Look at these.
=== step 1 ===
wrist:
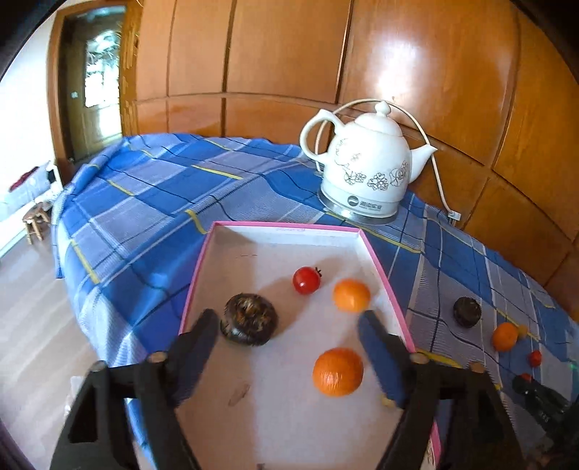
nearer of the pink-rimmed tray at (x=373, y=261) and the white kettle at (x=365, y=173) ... The pink-rimmed tray.
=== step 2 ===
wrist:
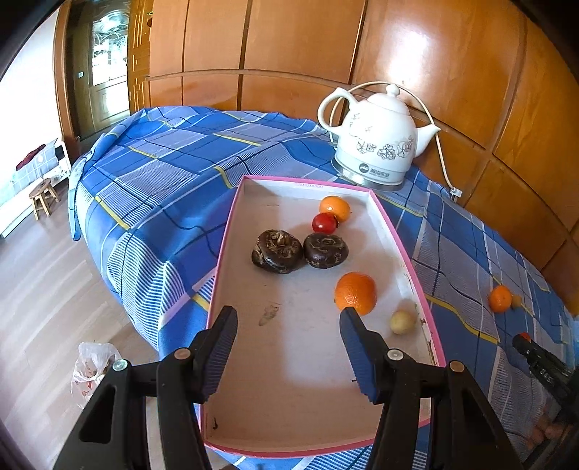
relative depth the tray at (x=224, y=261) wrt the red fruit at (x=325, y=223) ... -2 inches.
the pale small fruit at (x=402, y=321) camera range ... 7 inches.
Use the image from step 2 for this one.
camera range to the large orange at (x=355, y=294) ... 7 inches.
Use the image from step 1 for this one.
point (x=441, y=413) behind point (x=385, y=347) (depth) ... 2 inches.
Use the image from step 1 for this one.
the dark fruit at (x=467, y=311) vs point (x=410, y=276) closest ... The dark fruit at (x=467, y=311).
